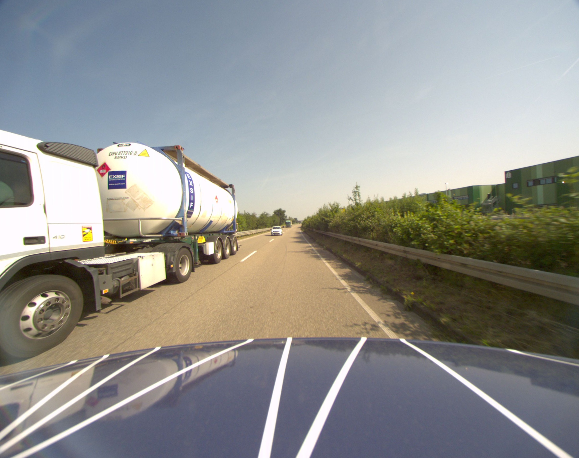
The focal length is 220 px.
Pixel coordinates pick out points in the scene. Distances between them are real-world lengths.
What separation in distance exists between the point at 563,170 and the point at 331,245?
235ft

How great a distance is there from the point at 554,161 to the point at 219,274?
80325 mm

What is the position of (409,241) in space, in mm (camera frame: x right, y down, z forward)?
(3027, 307, 5551)

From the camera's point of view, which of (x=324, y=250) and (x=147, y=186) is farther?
(x=324, y=250)

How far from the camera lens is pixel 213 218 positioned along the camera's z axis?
9069mm

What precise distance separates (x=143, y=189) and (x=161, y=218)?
0.84 meters

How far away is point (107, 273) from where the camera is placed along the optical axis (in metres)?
4.03

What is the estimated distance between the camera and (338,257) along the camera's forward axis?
9.77m

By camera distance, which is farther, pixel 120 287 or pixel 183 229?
pixel 183 229

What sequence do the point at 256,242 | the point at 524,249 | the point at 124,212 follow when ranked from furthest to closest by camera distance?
the point at 256,242, the point at 124,212, the point at 524,249

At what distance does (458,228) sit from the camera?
4.57 meters

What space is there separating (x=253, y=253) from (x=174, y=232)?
6.99 meters

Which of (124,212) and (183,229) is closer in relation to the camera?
(124,212)

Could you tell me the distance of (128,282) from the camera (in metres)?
4.50

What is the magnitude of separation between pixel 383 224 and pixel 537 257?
5.66 metres

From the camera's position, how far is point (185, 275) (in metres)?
6.70

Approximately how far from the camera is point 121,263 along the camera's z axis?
5.00 metres

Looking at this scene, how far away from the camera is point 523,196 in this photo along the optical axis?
57644 mm

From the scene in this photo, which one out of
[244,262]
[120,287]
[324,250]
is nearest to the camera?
[120,287]

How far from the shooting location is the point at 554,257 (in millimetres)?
2585

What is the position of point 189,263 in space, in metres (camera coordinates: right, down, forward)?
(-3.05, 1.03, 6.66)

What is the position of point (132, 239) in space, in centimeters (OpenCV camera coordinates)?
(-428, 29, 600)

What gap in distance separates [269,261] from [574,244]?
352 inches
